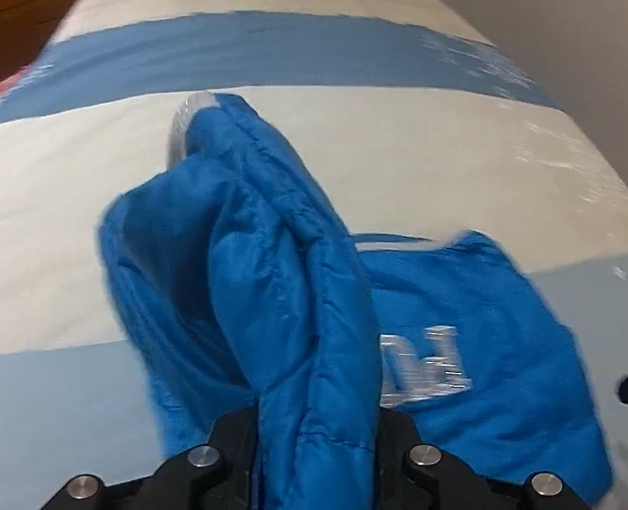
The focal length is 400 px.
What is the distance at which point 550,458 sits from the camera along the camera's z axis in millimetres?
218

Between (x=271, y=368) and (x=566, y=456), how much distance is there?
0.256 m

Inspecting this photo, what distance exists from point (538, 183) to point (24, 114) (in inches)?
27.11

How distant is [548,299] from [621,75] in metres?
0.861

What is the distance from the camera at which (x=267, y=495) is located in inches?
2.86

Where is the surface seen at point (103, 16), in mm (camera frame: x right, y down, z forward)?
(-411, -473, 607)

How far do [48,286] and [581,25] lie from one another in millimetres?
1319

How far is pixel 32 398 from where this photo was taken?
23.2 cm

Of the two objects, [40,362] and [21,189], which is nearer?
[40,362]

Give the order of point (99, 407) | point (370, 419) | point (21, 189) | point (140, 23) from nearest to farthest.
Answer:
point (370, 419) < point (99, 407) < point (21, 189) < point (140, 23)

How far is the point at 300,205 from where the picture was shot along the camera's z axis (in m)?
0.112

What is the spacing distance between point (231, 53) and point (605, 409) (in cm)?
64.6

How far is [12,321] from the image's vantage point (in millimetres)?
262

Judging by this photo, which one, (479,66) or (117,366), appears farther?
(479,66)

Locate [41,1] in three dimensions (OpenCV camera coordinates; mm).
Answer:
(-1296, -1233, 1300)

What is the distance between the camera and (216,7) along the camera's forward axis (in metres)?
0.649

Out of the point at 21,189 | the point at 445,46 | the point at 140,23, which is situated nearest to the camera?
the point at 21,189

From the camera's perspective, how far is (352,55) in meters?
0.578

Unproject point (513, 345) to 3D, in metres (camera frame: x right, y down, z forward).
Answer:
(0.152, 0.068, 0.273)

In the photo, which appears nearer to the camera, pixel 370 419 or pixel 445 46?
pixel 370 419

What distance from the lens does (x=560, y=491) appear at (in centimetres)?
5.9

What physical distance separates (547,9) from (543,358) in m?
1.211

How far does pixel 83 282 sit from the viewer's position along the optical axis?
11.60 inches
